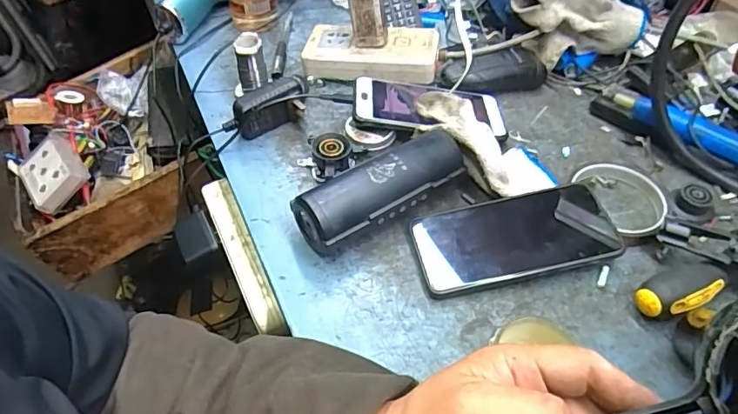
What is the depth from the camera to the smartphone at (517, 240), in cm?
42.1
